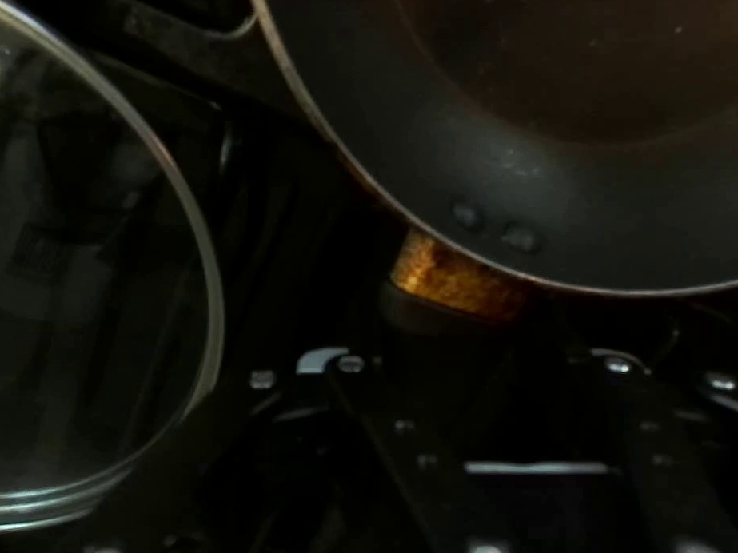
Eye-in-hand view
<question>Depth of the copper-coloured collar seen at <456, 278> from the viewer?
(A) 5.7 inches (B) 9.2 inches</question>
<answer>(A)</answer>
<question>how far apart the copper-coloured collar seen at <456, 278> and point <74, 507>
(A) 17.7 inches (B) 10.9 inches (C) 6.7 inches</question>
<answer>(C)</answer>
<question>For point <74, 507> and point <610, 228>, which is farther from the camera?
(A) point <74, 507> (B) point <610, 228></question>
<answer>(A)</answer>
<question>Compare the depth of point <697, 464> and the lid seen at <88, 310>. Which is farther?
(A) the lid seen at <88, 310> (B) point <697, 464></question>
<answer>(A)</answer>
<question>Report the depth difference of point <81, 130> with respect to point <518, 194>.
(A) 1.8 inches (B) 3.4 inches (C) 0.9 inches</question>
<answer>(C)</answer>
